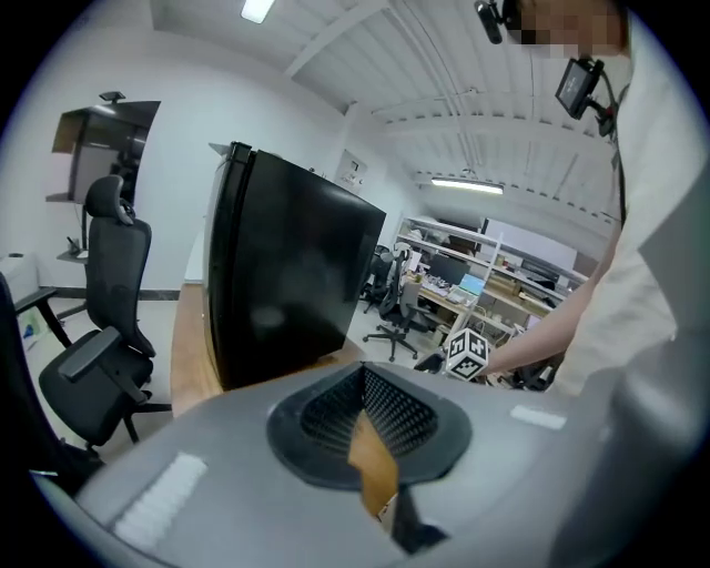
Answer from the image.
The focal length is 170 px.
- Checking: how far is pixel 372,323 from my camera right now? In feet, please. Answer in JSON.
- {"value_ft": 7.8}
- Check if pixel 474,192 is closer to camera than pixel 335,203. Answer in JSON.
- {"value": false}
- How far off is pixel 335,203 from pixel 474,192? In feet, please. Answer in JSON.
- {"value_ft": 12.8}
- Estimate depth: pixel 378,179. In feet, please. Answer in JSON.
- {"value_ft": 8.1}
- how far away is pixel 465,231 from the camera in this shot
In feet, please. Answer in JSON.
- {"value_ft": 9.7}
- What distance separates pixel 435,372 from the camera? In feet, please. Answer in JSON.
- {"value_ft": 1.3}
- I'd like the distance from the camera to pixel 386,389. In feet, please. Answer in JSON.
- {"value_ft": 0.3}
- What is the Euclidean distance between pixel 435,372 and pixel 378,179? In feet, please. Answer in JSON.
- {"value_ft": 9.3}
